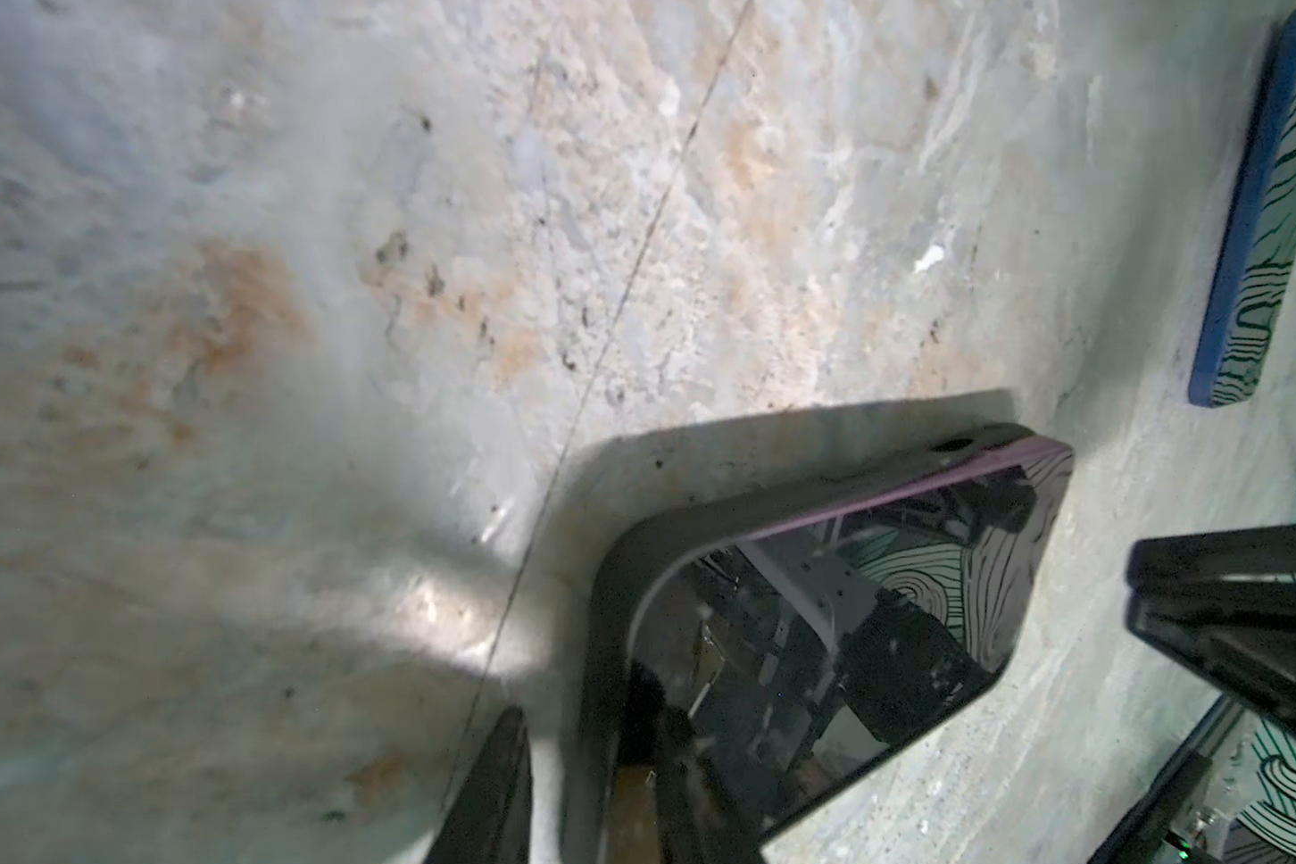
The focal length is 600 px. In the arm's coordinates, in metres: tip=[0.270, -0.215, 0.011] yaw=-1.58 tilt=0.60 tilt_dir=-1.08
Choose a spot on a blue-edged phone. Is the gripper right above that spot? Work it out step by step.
Blue-edged phone: at (1263, 213)
Spot straight below the gripper: (581, 741)
Error right in the picture ≈ 0.314 m
Error up in the picture ≈ 0.089 m
Picture right, in the arm's axes = (cos(yaw), sin(yaw)) = (cos(-1.58), sin(-1.58)) = (-0.009, -1.000)
Picture up, in the arm's axes = (-sin(yaw), cos(yaw)) = (1.000, -0.009)
Move = error right × picture right + error up × picture up = 0.314 × (-0.009, -1.000) + 0.089 × (1.000, -0.009) = (0.086, -0.315) m
New position = tip + move = (0.270, -0.215) + (0.086, -0.315) = (0.356, -0.530) m
Distance to move = √(0.086² + (-0.315)²) = 0.327 m
Lined up (within 0.02 m)? 0.327 ≥ 0.02, so no
